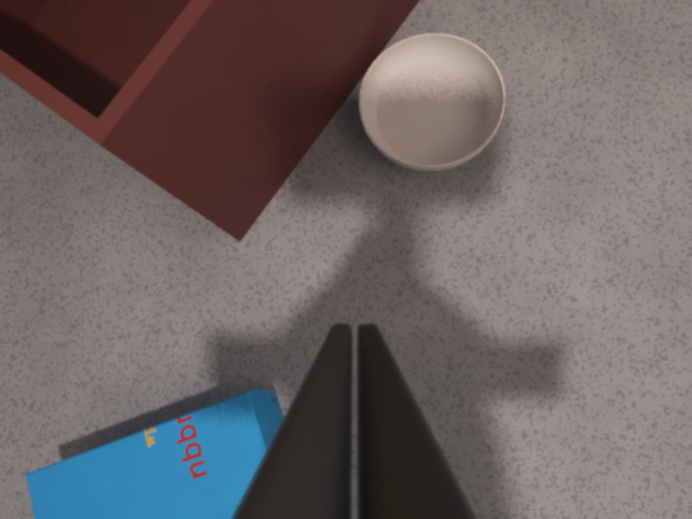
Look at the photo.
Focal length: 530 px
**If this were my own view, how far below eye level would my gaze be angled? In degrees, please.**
77°

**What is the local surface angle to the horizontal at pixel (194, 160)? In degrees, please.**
90°

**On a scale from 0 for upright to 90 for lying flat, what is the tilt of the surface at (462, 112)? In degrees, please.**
90°

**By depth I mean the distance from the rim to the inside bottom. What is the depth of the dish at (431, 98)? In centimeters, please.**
1.7cm

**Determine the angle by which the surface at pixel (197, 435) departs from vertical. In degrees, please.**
90°

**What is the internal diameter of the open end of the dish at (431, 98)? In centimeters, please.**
8.0cm

